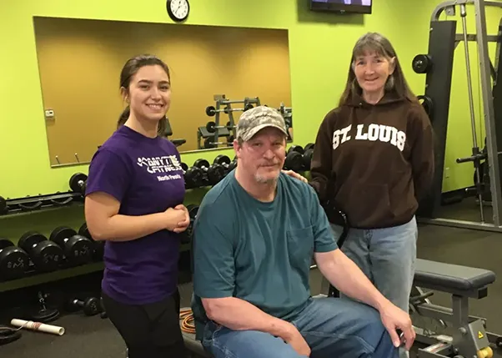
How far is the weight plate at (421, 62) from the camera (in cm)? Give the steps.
Endpoints: (411, 64), (432, 64)
True size ≈ 18.8 cm
Size in the image = 432 − 411 = 21 px
Focal length ≈ 540 px
Depth = focal length × true size ÷ size in the image = 540 × 18.8 ÷ 21 = 483.4 cm
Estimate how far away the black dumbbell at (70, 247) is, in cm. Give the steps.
Endpoints: (60, 226), (85, 263)
True size ≈ 26.7 cm
Size in the image = √((85 − 60)² + (263 − 226)²) = 45 px
Depth = focal length × true size ÷ size in the image = 540 × 26.7 ÷ 45 = 320.4 cm
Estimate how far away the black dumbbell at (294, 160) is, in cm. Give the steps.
Endpoints: (297, 145), (297, 172)
True size ≈ 21.1 cm
Size in the image = 172 − 145 = 27 px
Depth = focal length × true size ÷ size in the image = 540 × 21.1 ÷ 27 = 422.0 cm
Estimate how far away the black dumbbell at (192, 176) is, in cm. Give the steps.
Endpoints: (193, 166), (193, 188)
True size ≈ 15.5 cm
Size in the image = 188 − 166 = 22 px
Depth = focal length × true size ÷ size in the image = 540 × 15.5 ÷ 22 = 380.5 cm
